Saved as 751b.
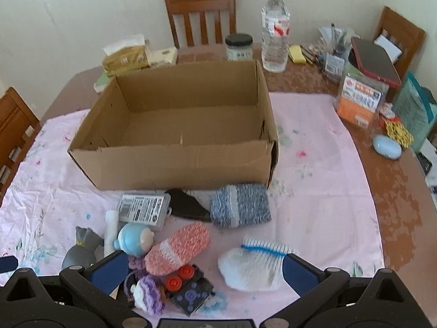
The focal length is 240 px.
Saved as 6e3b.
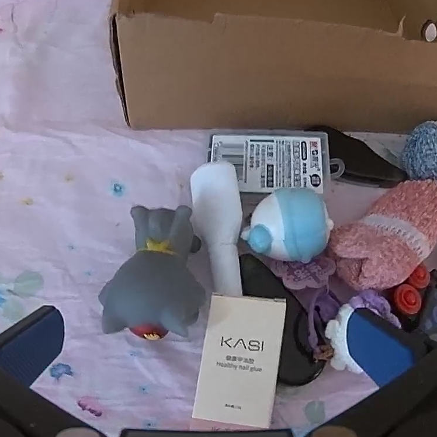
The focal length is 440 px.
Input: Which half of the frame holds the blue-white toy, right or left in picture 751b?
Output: left
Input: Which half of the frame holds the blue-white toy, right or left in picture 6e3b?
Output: right
